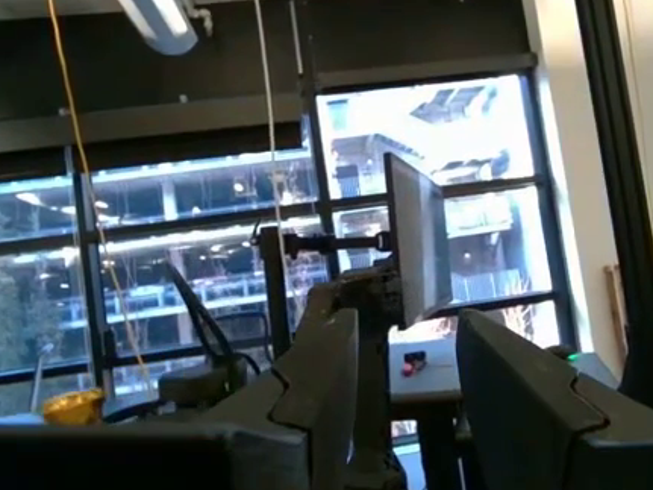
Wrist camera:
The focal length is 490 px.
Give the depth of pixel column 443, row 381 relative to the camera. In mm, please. 1062 mm
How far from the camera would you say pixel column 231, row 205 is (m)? 3.383 m
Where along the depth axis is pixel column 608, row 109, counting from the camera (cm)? 60.2 cm
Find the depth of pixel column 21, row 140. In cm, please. 322.9 cm
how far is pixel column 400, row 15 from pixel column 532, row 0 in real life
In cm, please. 90.5 cm
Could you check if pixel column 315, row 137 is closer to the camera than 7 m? Yes
